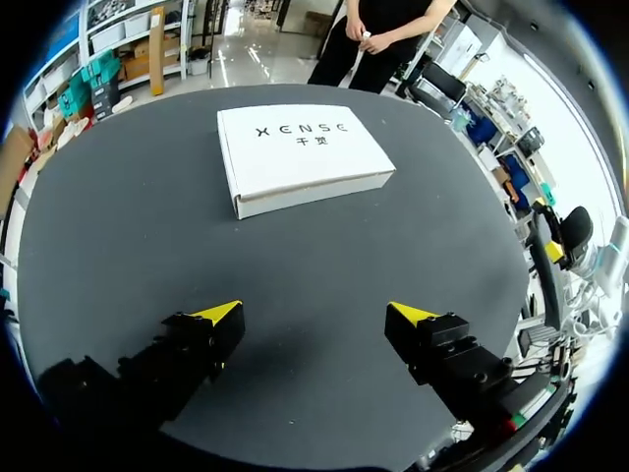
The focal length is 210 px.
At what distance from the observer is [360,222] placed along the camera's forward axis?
0.24 meters

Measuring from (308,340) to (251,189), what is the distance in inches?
5.65

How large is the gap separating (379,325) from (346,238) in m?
0.10

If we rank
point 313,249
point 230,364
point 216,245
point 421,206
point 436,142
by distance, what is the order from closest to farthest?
point 230,364, point 216,245, point 313,249, point 421,206, point 436,142

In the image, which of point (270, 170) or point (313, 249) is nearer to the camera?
point (270, 170)

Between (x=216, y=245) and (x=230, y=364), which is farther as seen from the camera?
(x=216, y=245)

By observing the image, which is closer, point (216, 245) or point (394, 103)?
point (216, 245)

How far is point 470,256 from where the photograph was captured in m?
0.28

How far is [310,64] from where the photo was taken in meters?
2.22

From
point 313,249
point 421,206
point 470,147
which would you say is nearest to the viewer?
point 313,249

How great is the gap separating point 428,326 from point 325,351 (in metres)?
0.13

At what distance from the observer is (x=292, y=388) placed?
14.4cm

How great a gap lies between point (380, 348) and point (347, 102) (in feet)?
1.43

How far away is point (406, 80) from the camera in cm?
255.1

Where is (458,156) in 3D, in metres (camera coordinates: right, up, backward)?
(0.396, 0.207, -0.453)

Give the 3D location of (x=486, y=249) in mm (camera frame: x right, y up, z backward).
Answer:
(340, -36, -313)

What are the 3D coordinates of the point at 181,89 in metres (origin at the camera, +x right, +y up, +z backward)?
(-1.308, 1.369, -1.342)

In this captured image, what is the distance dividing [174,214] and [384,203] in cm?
25.8

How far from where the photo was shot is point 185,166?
20.8 centimetres

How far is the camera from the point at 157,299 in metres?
0.14

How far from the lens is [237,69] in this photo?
1.72 meters

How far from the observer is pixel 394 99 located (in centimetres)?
48.2

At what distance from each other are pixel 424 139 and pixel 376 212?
1.008 feet
